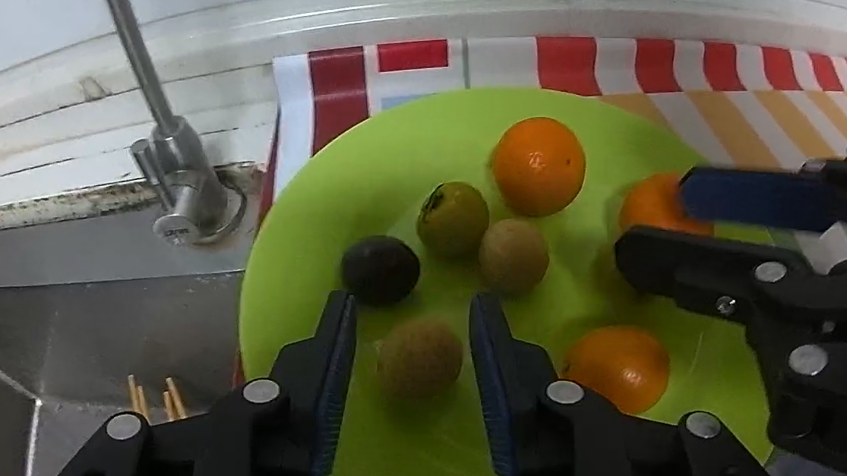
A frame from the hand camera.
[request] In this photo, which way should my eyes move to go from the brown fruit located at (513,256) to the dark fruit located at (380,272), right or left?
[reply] left
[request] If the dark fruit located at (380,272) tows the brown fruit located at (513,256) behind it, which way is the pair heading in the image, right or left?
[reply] left
